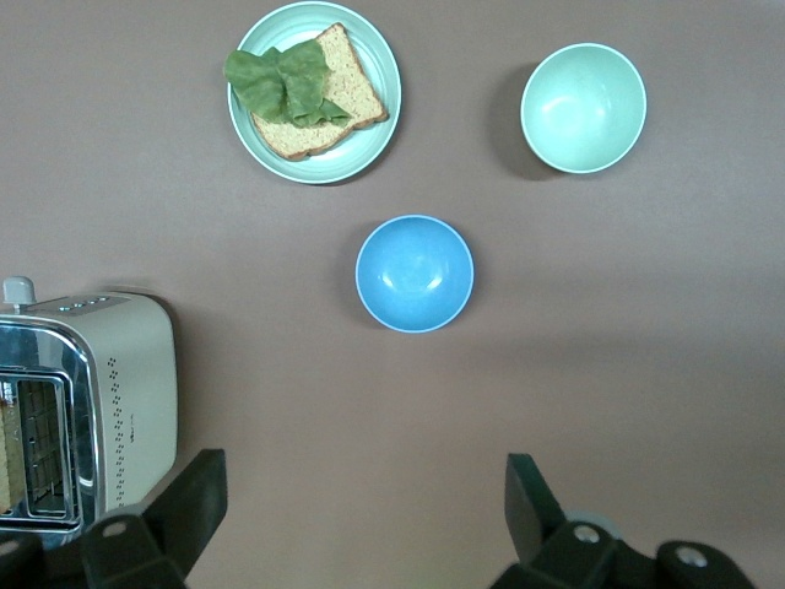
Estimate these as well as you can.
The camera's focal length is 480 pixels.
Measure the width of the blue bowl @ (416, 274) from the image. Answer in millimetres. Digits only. 137
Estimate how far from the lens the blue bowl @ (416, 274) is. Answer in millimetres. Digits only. 584
